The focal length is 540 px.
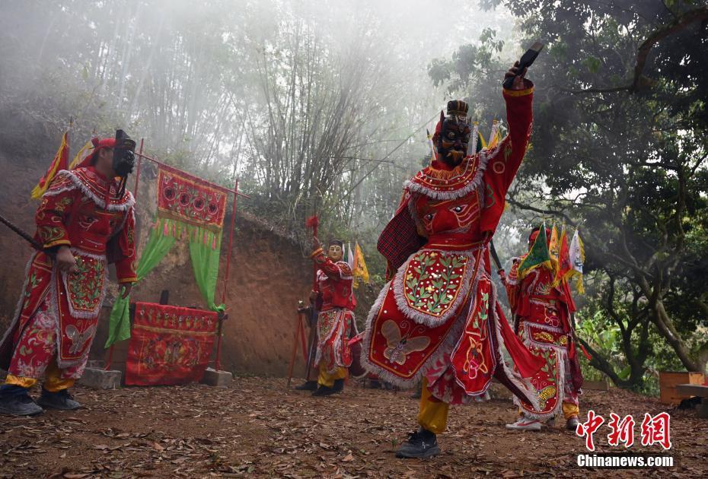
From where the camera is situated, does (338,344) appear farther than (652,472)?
Yes

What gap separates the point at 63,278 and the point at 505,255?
71.4 ft

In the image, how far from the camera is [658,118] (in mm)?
9219

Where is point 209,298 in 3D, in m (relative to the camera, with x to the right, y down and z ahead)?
(-1.88, 0.77, 6.97)

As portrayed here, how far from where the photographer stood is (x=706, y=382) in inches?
305

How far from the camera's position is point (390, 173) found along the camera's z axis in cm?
1634

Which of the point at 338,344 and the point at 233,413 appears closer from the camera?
the point at 233,413

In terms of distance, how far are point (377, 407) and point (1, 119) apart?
6.95 meters

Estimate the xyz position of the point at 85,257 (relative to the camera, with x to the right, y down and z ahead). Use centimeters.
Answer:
(-207, 14, 413)

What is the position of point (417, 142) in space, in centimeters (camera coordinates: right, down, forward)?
(224, -342, 1889)

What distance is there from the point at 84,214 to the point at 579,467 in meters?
3.78

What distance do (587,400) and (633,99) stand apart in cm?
491

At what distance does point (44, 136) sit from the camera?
326 inches

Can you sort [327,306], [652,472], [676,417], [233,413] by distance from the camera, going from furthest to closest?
[327,306], [676,417], [233,413], [652,472]

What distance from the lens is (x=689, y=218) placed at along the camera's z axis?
32.2 feet

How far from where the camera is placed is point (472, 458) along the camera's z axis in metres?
3.07

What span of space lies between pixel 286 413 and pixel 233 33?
33.4 ft

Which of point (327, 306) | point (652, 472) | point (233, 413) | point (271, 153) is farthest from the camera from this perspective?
point (271, 153)

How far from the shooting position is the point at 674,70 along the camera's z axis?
7281 millimetres

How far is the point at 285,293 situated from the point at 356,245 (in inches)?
87.5

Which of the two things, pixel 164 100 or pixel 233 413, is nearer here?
pixel 233 413

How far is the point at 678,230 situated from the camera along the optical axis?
27.9 feet

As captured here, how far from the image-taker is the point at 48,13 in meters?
10.9
